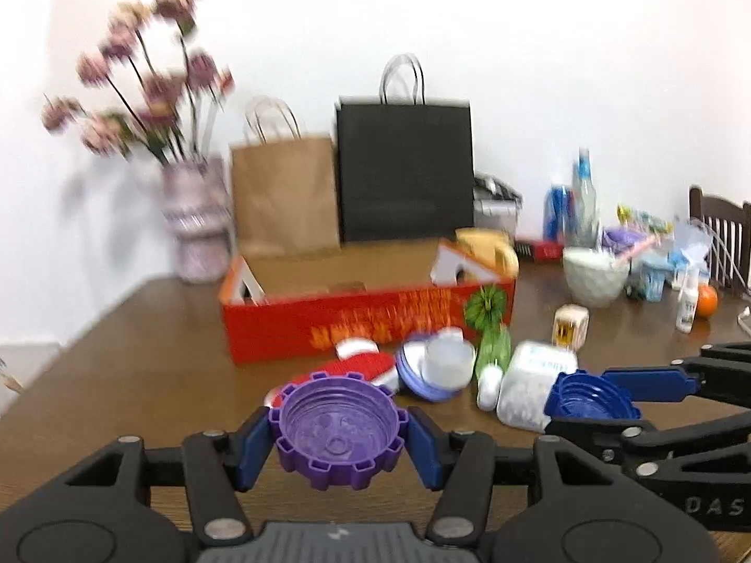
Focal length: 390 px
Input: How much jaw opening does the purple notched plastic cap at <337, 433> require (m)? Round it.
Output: 0.05 m.
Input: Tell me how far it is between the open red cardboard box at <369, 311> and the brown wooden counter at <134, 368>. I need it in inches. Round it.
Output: 11 in.
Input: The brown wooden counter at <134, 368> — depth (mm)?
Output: 403 mm.
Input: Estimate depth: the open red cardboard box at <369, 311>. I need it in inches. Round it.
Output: 16 in.
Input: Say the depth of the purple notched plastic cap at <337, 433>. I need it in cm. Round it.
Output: 15 cm.
